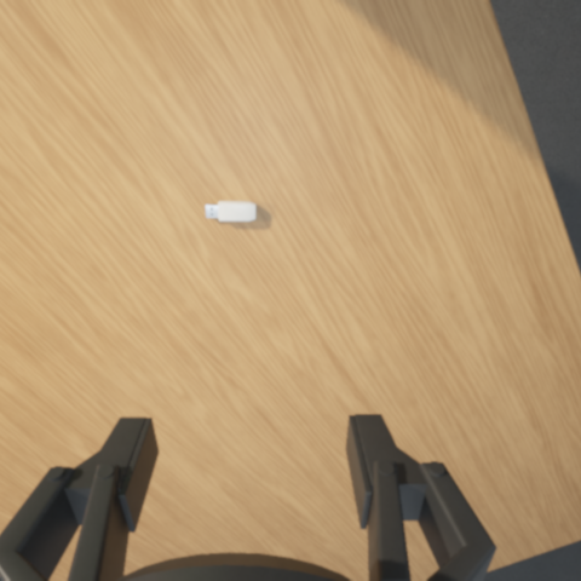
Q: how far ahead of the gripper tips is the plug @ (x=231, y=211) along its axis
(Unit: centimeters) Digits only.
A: 25.5
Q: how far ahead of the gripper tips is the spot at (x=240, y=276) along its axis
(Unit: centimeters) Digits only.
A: 26.3
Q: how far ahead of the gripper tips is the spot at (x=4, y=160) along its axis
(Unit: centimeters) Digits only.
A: 26.4
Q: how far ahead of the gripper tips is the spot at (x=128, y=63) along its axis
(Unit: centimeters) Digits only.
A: 26.8
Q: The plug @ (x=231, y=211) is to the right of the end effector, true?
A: no
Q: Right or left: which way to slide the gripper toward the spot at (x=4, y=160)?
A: left
